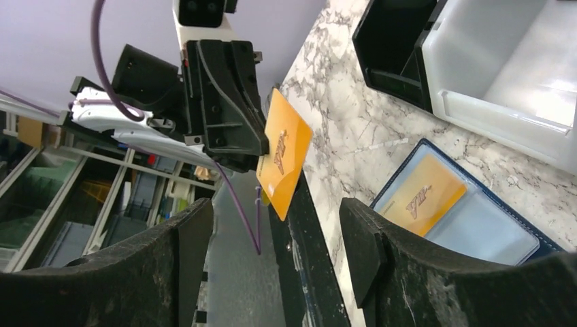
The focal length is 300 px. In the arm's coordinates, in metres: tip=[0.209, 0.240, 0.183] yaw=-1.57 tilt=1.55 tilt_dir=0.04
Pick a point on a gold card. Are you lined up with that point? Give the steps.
Gold card: at (431, 190)
Going straight down, the gripper lands at: (478, 259)
Gap right in the picture ≈ -0.010 m
Gap up in the picture ≈ 0.064 m
Picture right, in the arm's axes = (cos(yaw), sin(yaw)) = (cos(-1.57), sin(-1.57)) = (0.001, -1.000)
Picture up, in the arm's axes = (-sin(yaw), cos(yaw)) = (1.000, 0.001)
Move = gap right × picture right + gap up × picture up = -0.010 × (0.001, -1.000) + 0.064 × (1.000, 0.001) = (0.064, 0.010) m
Target = tip + move = (0.209, 0.240) + (0.064, 0.010) = (0.273, 0.250) m
Distance to move = √(0.064² + 0.010²) = 0.065 m
Lined up (within 0.02 m)? 0.065 ≥ 0.02, so no
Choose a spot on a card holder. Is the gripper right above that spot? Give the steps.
Card holder: at (482, 229)
Going straight down, the gripper lands at: (478, 259)
Gap right in the picture ≈ 0.018 m
Gap up in the picture ≈ 0.014 m
Picture right, in the arm's axes = (cos(yaw), sin(yaw)) = (cos(-1.57), sin(-1.57)) = (0.001, -1.000)
Picture up, in the arm's axes = (-sin(yaw), cos(yaw)) = (1.000, 0.001)
Move = gap right × picture right + gap up × picture up = 0.018 × (0.001, -1.000) + 0.014 × (1.000, 0.001) = (0.014, -0.018) m
Target = tip + move = (0.209, 0.240) + (0.014, -0.018) = (0.223, 0.222) m
Distance to move = √(0.014² + (-0.018)²) = 0.023 m
Lined up (within 0.02 m)? 0.023 ≥ 0.02, so no
